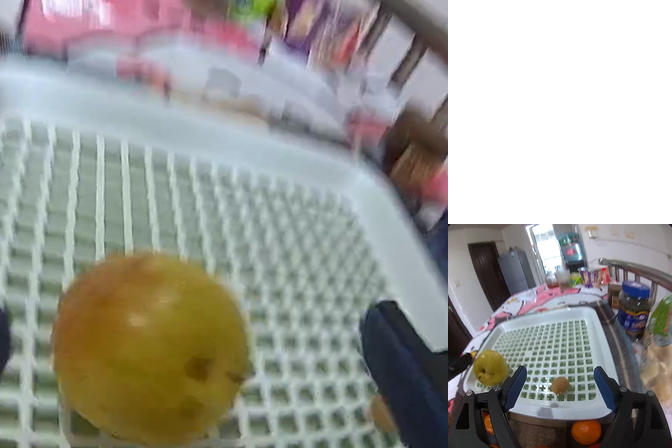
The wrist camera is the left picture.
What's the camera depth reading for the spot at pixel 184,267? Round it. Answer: Roughly 16 centimeters.
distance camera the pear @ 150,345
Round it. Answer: Roughly 14 centimeters.
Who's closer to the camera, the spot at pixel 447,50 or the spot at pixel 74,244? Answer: The spot at pixel 74,244.
